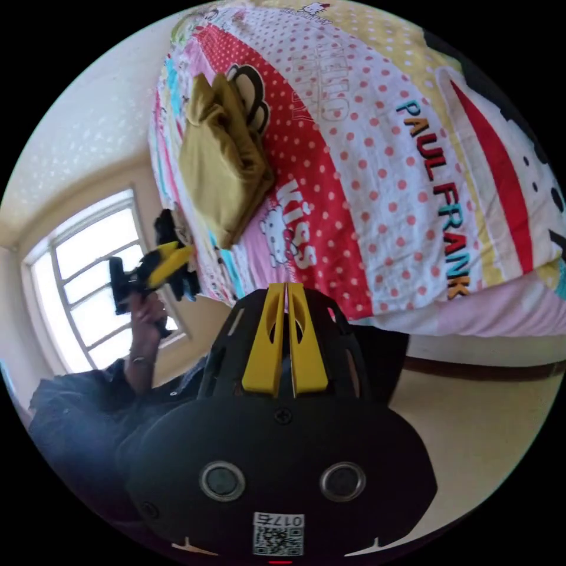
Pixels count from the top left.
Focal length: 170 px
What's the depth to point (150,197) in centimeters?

I'd say 131.8cm.

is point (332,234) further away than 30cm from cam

no

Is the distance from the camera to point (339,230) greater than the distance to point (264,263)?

no

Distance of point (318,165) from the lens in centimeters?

Somewhere near 14.3cm.

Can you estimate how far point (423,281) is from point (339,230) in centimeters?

Around 9.6cm, point to point.

